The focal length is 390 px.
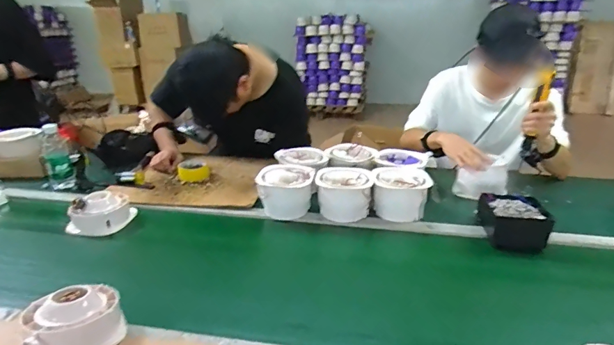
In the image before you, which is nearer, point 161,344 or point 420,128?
point 161,344

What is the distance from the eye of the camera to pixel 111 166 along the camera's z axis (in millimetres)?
1303

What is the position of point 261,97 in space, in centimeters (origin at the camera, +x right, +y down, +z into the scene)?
(-14.4, -23.7, 123.8)

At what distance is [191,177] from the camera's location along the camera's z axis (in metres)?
1.181

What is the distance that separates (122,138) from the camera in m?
1.291

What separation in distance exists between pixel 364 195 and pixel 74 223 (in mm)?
680

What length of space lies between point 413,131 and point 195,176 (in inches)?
28.88

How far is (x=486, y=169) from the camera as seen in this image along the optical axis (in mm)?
1051

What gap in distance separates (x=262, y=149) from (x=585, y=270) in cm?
96.7

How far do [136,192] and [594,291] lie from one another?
1103 millimetres

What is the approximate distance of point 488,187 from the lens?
1067 millimetres

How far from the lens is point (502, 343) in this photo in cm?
68.7

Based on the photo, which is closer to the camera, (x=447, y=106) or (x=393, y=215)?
(x=393, y=215)

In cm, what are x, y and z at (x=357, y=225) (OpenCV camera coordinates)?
(12.5, 13.1, 97.3)

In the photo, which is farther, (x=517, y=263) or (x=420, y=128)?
(x=420, y=128)

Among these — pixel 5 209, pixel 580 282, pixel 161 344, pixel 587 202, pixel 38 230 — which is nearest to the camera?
pixel 161 344

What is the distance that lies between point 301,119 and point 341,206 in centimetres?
51.8

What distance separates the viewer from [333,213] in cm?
97.4

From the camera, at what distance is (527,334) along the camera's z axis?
69.5 cm

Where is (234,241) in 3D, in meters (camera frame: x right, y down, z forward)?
(-0.172, 0.164, 0.935)

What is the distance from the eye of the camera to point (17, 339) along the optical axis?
59.0cm

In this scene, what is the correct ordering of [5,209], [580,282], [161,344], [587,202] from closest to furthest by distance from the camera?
[161,344]
[580,282]
[5,209]
[587,202]

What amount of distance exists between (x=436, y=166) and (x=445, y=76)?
0.320m
